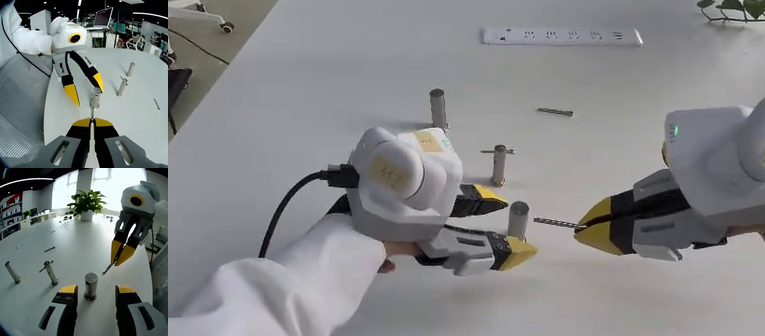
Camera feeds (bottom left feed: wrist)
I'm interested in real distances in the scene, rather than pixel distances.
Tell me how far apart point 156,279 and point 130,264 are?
0.113 metres

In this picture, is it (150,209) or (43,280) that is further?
(43,280)

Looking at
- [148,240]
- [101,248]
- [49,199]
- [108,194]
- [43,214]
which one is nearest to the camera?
[101,248]

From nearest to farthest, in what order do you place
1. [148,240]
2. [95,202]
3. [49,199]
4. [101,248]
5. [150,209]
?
1. [150,209]
2. [101,248]
3. [95,202]
4. [148,240]
5. [49,199]

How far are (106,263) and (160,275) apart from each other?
0.646 ft

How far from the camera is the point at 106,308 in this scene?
0.383 ft

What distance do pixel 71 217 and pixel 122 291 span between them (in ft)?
2.245

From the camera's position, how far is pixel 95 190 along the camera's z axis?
2.045 metres

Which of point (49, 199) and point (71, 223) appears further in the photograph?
point (49, 199)

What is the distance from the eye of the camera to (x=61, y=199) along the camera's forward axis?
3.004 meters

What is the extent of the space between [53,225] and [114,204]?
217.5cm

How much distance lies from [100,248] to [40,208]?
5670 millimetres

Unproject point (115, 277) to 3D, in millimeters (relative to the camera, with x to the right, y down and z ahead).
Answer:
(82, 67, 184)

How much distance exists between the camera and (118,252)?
140 millimetres

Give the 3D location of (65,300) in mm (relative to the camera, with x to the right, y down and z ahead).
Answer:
(-22, 51, 72)

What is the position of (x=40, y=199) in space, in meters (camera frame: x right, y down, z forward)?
(-3.038, -3.420, 3.789)

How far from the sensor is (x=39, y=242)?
36.0 centimetres

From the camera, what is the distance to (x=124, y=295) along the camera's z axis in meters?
0.076

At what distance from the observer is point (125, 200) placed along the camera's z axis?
0.385ft

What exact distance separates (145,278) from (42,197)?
19.248 ft

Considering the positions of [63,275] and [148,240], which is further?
[148,240]

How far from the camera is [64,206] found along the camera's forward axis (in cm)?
311.7

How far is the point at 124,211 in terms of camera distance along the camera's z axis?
149 millimetres
